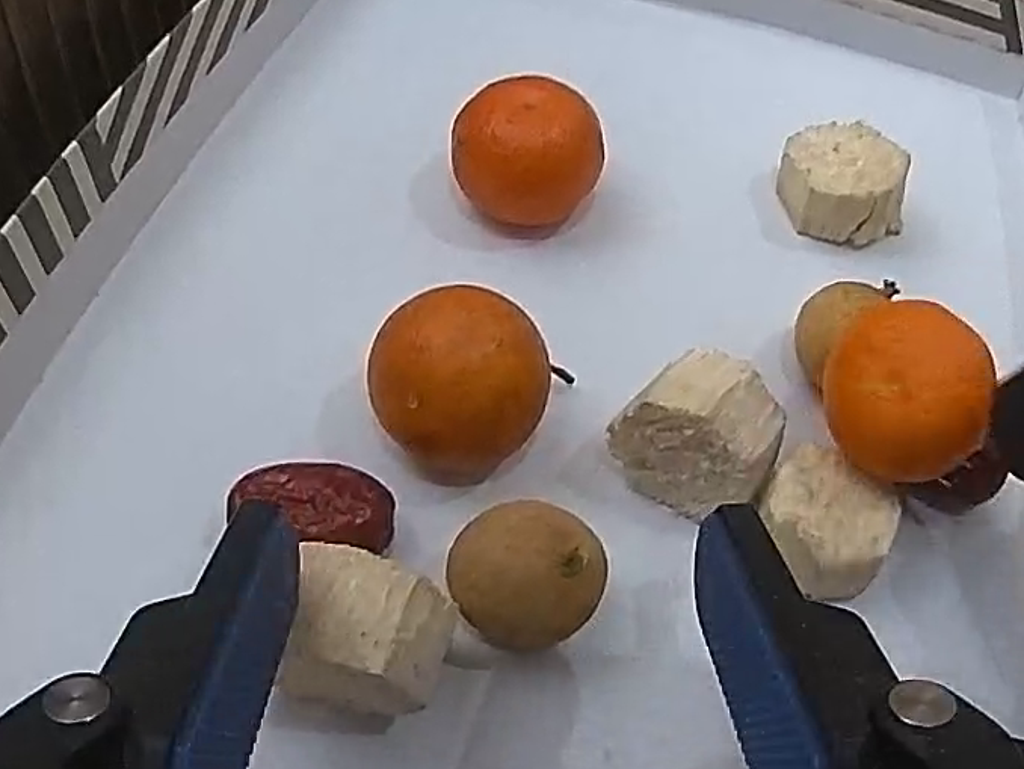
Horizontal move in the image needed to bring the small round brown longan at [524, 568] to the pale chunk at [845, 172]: right.
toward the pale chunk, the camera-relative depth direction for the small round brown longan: farther
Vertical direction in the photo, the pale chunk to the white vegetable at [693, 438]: down.
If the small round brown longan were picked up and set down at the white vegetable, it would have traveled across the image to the right.
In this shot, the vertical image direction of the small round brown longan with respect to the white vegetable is down.
